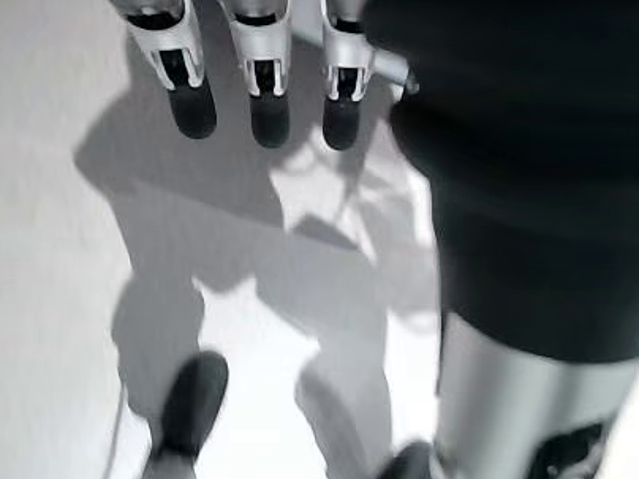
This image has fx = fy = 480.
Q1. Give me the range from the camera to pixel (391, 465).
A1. 69.7 cm

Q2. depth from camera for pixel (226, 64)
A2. 71.6 cm

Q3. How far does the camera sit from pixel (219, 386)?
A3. 65.9 cm

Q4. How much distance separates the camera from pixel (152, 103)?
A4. 68.5 cm

